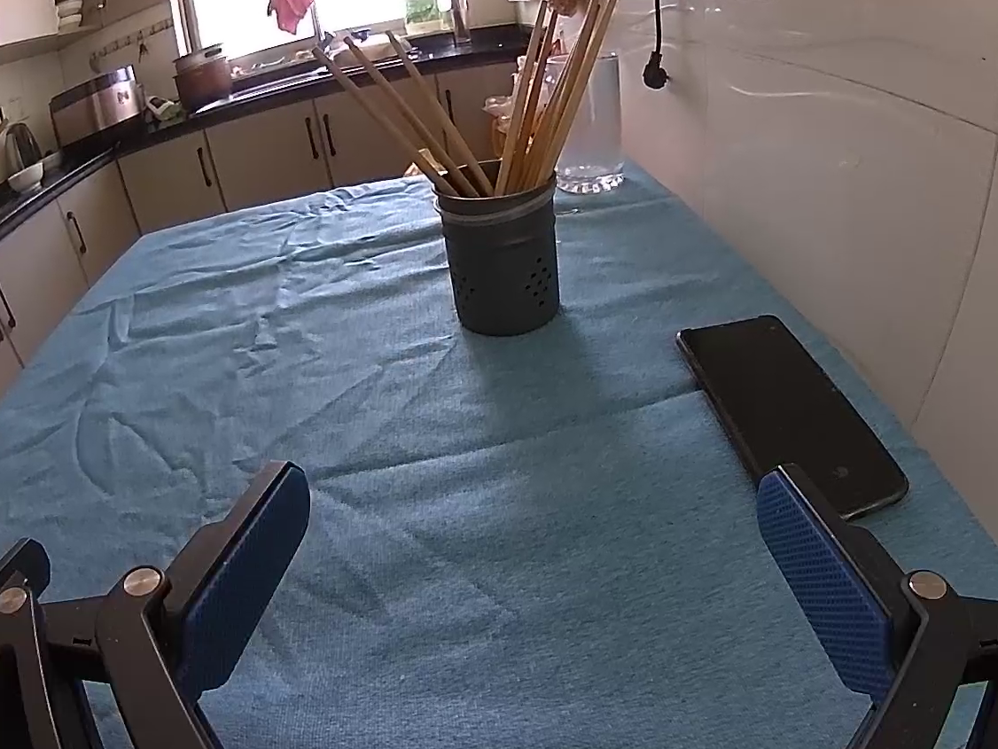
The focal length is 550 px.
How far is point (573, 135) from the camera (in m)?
0.57
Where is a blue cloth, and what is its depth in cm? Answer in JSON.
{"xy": [534, 613], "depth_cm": 19.7}
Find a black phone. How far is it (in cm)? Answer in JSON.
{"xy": [781, 409], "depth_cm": 26.9}
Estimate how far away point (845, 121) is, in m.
0.41
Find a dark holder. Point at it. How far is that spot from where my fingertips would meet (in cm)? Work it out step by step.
Where the fingertips would meet: at (536, 459), depth ≈ 12.9 cm
Dark holder: at (500, 242), depth ≈ 33.2 cm
Forward = object depth - fingertip depth = 33.2 - 12.9 = 20.3 cm
Right of the fingertips ≈ -2.1 cm
Down from the fingertips ≈ -7.8 cm
Total distance = √(forward² + right² + down²) = √(20.3² + (-2.1)² + (-7.8)²) = 21.8 cm
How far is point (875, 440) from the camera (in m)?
0.24
